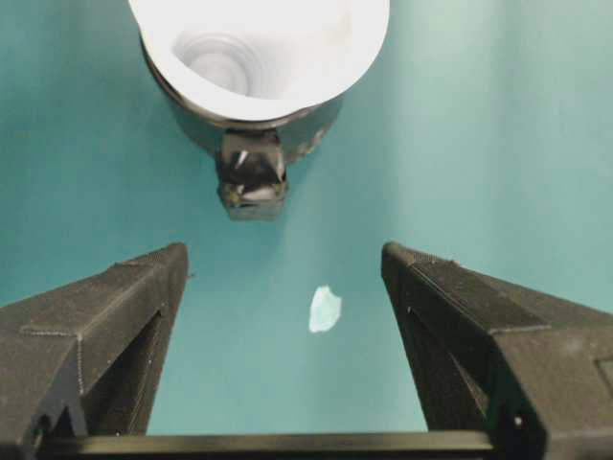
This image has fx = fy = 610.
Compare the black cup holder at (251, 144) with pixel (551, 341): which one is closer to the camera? Looks like pixel (551, 341).
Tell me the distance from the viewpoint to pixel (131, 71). Its depth is about 25.2 centimeters.
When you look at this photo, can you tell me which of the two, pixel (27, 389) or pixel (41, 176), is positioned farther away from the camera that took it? It's pixel (41, 176).
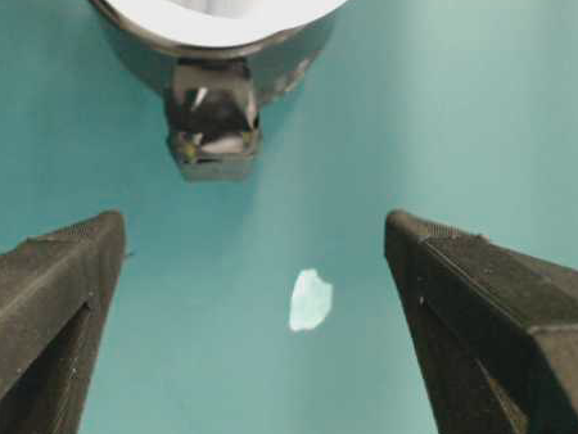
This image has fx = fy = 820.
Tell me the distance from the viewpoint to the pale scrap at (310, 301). Its depth is about 24.0 centimeters.
